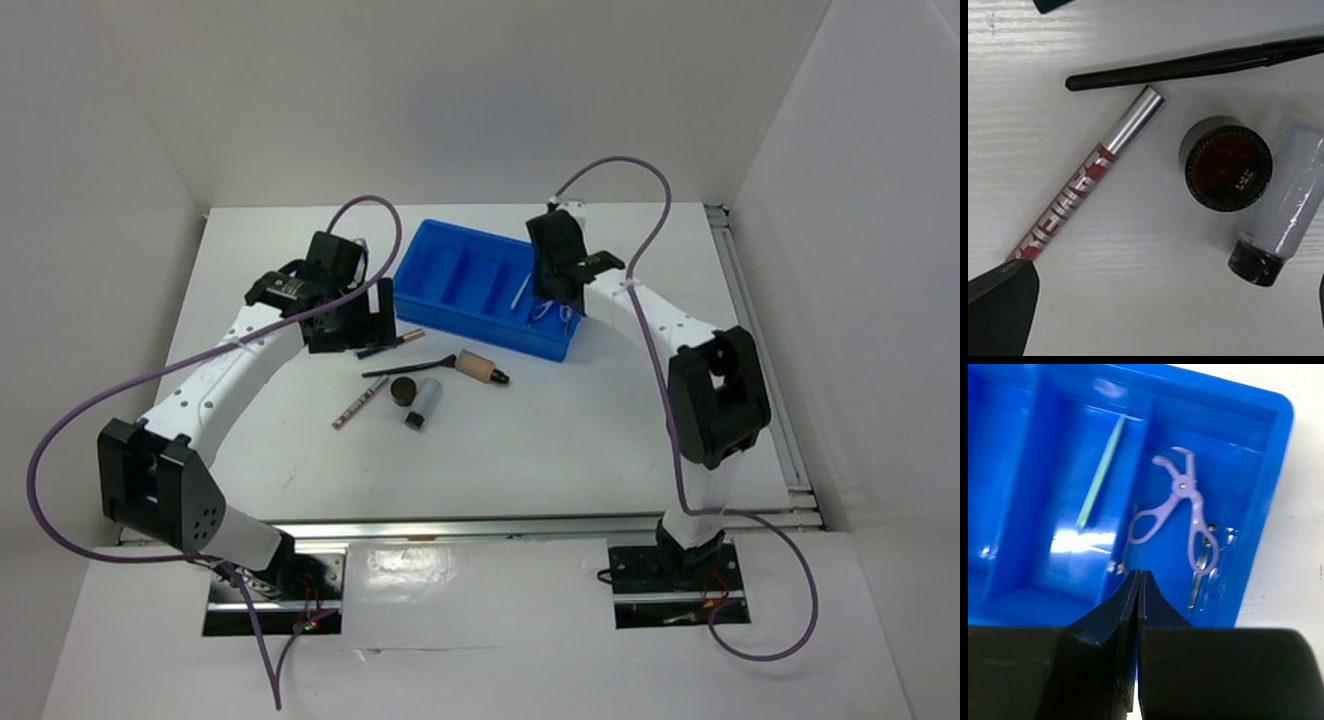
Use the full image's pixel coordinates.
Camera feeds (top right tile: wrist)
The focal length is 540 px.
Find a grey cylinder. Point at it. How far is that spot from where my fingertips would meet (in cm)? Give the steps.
Where the fingertips would meet: pixel (1174, 274), depth ≈ 14.9 cm
Grey cylinder: pixel (1286, 203), depth ≈ 28.6 cm
Forward = object depth - fingertip depth = 28.6 - 14.9 = 13.7 cm
Right of the fingertips ≈ 5.4 cm
Down from the fingertips ≈ -2.3 cm
Distance = √(forward² + right² + down²) = √(13.7² + 5.4² + (-2.3)²) = 14.9 cm
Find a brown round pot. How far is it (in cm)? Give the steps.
Position in the image: (1225, 163)
Opposite edges: (1181, 163), (1271, 163)
Span in pixels = 1271 - 1181 = 90 px
Real span ≈ 4.6 cm
Depth = focal length · real span / span in pixels = 540 · 4.6 / 90 = 27.6 cm
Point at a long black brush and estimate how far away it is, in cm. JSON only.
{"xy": [1223, 57], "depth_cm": 27.7}
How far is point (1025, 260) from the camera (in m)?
0.15
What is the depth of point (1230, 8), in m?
0.28
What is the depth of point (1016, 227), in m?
0.30
